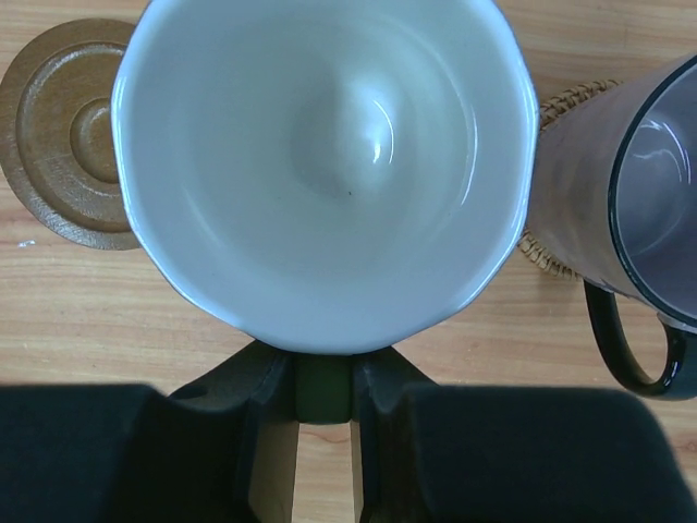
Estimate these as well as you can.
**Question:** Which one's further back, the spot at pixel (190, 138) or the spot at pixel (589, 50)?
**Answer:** the spot at pixel (589, 50)

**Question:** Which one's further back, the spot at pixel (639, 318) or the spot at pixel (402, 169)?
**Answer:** the spot at pixel (639, 318)

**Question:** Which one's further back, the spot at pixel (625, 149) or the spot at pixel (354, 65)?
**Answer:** the spot at pixel (625, 149)

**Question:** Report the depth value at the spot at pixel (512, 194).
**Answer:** 8.9 cm

